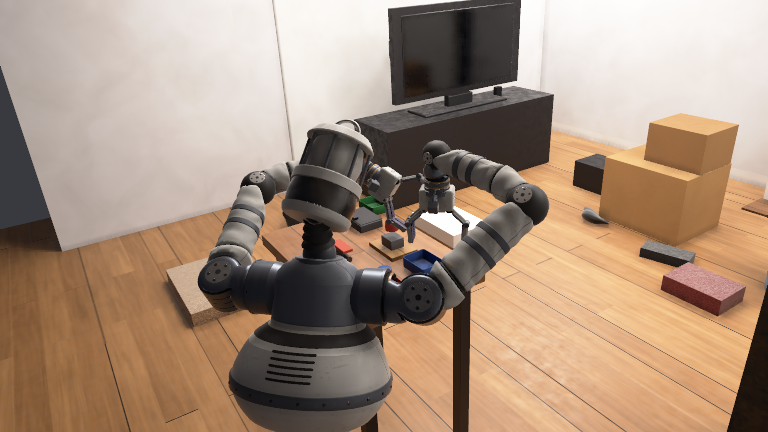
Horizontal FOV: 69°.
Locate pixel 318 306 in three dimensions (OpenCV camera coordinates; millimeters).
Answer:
(-130, 179, 1105)

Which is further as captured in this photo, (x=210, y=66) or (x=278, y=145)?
(x=278, y=145)

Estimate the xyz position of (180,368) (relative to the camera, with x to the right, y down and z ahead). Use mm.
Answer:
(-926, 694, 2539)

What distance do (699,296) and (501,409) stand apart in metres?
1.258

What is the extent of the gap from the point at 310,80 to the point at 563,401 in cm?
293.0

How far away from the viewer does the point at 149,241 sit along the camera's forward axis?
374.8cm

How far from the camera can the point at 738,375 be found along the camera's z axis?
91.16 inches

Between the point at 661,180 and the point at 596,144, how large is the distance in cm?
190.1

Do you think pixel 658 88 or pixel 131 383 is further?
pixel 658 88

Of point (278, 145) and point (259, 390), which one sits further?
point (278, 145)

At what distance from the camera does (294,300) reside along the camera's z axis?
111.6 cm

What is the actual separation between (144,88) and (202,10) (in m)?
0.635

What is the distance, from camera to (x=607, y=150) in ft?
16.194

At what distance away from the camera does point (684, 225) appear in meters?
3.291

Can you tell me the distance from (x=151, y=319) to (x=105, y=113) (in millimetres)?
1460

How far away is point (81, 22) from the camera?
10.871 feet

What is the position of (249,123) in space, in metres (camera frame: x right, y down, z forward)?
(-0.983, -0.676, 4.074)

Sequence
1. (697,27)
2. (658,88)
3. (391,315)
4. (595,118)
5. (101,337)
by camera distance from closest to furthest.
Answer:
1. (391,315)
2. (101,337)
3. (697,27)
4. (658,88)
5. (595,118)

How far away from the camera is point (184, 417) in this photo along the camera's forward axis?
2.260 meters

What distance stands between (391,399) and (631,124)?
11.861ft

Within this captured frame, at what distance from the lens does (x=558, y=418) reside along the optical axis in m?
2.154

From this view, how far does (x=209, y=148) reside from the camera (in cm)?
397.7

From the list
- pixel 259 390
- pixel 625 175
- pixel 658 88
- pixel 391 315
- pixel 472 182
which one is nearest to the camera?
pixel 259 390
